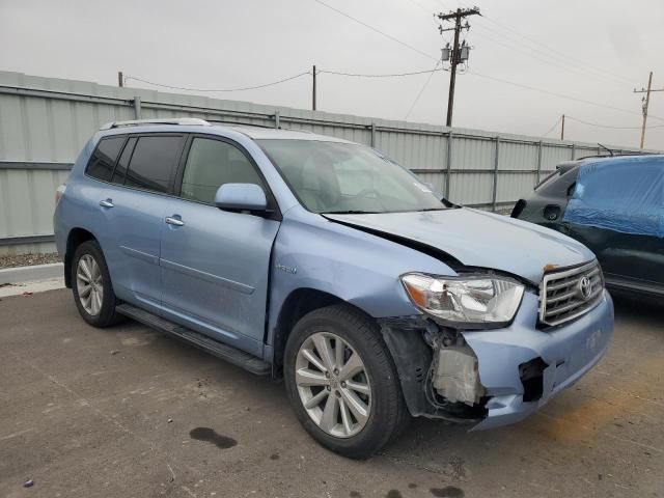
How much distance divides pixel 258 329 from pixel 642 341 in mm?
3651

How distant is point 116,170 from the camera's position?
455 centimetres

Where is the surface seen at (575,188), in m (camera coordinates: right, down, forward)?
(2.57, -0.64, 5.66)

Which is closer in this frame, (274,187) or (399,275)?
(399,275)

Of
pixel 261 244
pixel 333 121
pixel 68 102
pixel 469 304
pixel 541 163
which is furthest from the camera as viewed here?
pixel 541 163

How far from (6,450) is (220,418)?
1118 millimetres

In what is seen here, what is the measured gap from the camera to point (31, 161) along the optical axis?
750 cm

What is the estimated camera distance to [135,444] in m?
2.90

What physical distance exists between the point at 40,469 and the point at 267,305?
54.6 inches

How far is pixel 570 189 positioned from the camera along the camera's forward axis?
5707 mm

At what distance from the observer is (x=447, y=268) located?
2.53 m

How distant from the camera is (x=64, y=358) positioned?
13.6 ft

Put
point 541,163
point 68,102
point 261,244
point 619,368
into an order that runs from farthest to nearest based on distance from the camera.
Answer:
point 541,163 → point 68,102 → point 619,368 → point 261,244

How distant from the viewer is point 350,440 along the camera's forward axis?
2734 mm

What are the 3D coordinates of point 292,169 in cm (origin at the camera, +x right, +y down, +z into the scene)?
(-25, -50, 340)

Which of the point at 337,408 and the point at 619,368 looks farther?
the point at 619,368

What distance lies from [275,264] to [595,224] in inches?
148

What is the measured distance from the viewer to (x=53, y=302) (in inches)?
227

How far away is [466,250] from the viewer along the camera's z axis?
268 centimetres

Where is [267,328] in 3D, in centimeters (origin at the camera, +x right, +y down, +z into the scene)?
(-38, 46, 312)

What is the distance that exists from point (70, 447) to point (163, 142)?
89.1 inches

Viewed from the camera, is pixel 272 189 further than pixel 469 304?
Yes

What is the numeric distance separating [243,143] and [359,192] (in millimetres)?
830
